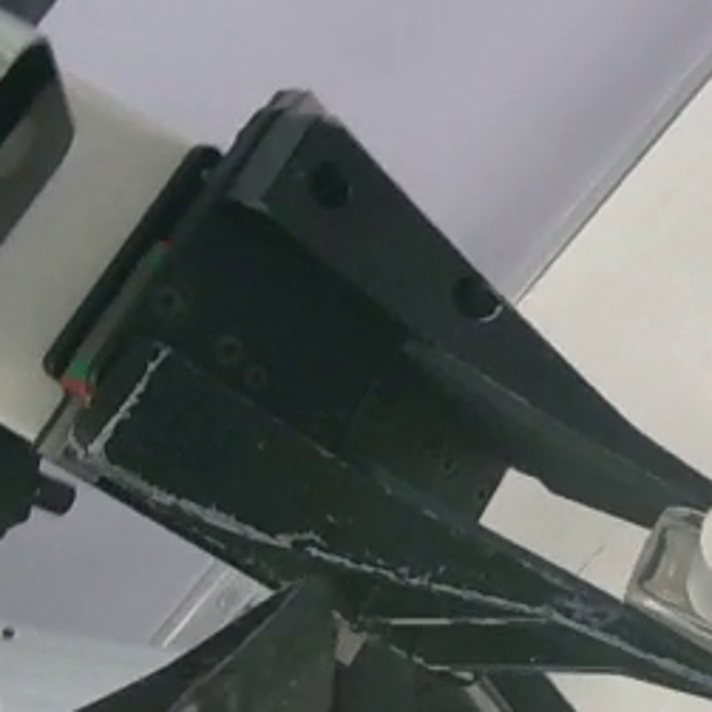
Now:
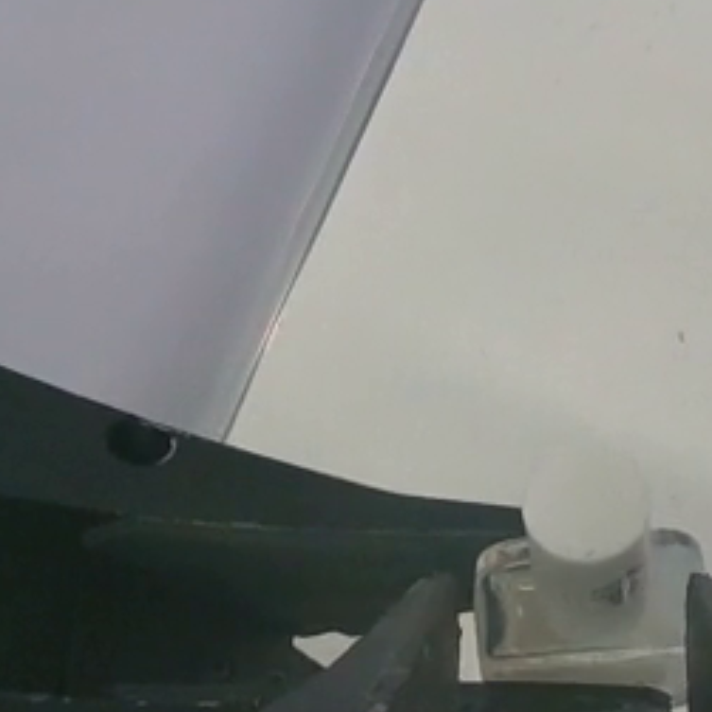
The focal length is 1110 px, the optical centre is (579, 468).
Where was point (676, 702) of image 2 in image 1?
moved
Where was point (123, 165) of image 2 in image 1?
[443, 117]
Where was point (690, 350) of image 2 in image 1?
out of view
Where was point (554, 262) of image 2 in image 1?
out of view
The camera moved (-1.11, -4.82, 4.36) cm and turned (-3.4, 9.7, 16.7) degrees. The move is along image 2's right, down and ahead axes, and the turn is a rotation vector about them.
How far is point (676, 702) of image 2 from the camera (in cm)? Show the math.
Same point in image 1: it moved, so can't triangulate
Depth ≈ 17.0 cm
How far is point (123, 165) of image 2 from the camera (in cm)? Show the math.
Same point in image 1: (443, 117)
Lens distortion: small
Without the rotation = (443, 117) rotated by (3.4, -9.7, -16.7) degrees = (131, 113)
Disparity in y = 113 - 165 = -52 px
Pixels from centre = 113 - 468 = -355 px
Depth = (focal length * move down - pixels from centre * move ahead) / disparity = (1110 * (-4.82) - (-355) * 4.36) / (-52) = (-5350.2 - (-1547.8)) / (-52) = -3802.4 / (-52) = 73.1 cm
